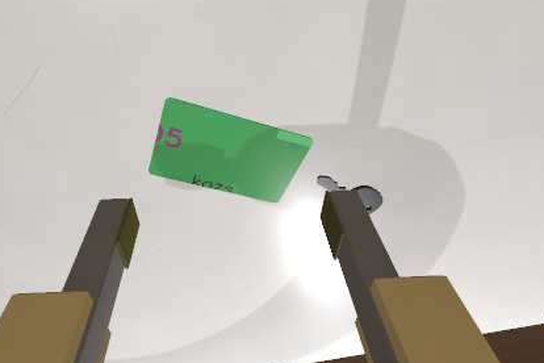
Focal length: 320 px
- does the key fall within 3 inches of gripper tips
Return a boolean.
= False
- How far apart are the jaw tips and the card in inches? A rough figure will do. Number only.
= 2
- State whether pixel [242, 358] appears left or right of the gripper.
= right
